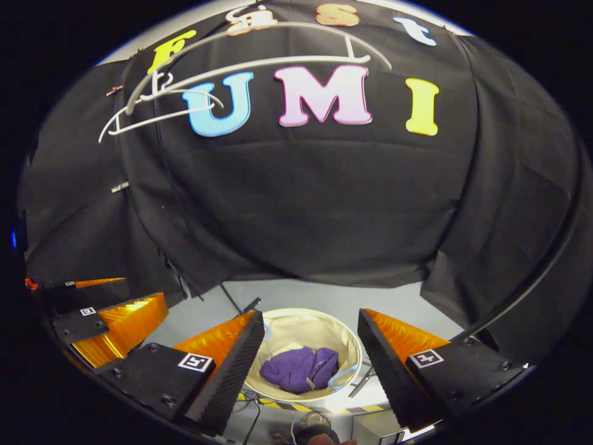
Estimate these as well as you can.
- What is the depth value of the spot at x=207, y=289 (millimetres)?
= 1224
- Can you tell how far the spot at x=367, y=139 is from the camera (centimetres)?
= 66.1
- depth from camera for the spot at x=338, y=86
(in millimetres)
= 544
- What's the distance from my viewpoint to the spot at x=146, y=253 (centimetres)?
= 94.1
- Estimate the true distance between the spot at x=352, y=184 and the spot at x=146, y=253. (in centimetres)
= 122.4
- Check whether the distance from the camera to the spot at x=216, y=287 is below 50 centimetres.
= No
